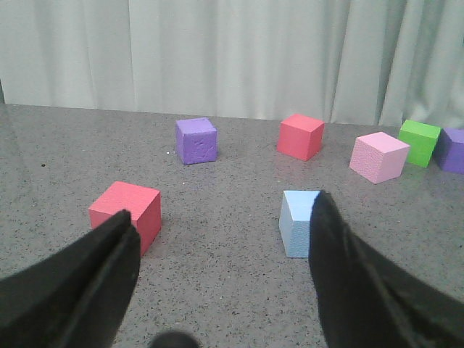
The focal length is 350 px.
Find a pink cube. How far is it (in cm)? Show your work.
Location: (139, 199)
Edge pixels: (100, 195), (160, 228)
Apparent span = √((160 − 100)² + (228 − 195)²) = 68 px
True span ≈ 8.6 cm
Distance from the camera = focal length × true span ÷ apparent span = 350 × 8.6 ÷ 68 = 44.3 cm
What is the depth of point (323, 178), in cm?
60.1
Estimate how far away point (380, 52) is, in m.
0.73
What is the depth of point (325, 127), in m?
0.79
